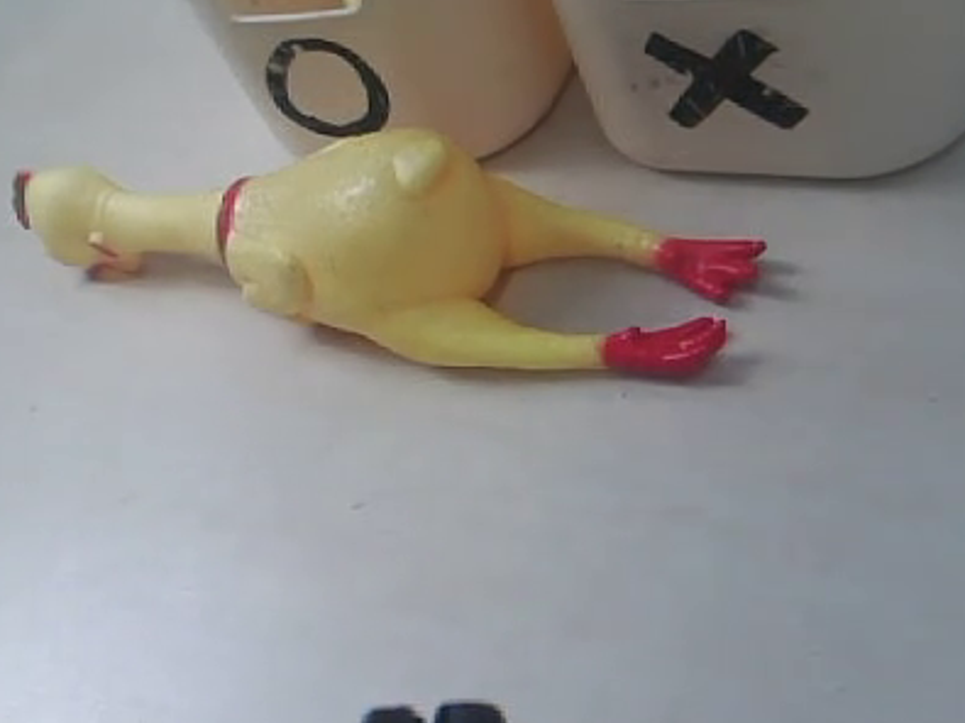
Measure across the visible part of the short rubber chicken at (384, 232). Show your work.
True size ≈ 8.2 cm
Edge pixels: (357, 333), (412, 130)
Size in the image = √((412 - 357)² + (333 - 130)²) = 210 px
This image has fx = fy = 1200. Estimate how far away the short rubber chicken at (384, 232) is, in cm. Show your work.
Depth = focal length · true size / size in the image = 1200 · 8.2 / 210 = 46.9 cm
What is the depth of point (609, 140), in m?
0.52
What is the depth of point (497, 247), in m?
0.48
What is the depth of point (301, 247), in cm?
48.3
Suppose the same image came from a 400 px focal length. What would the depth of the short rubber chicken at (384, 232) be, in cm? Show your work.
Depth = focal length · true size / size in the image = 400 · 8.2 / 210 = 15.6 cm
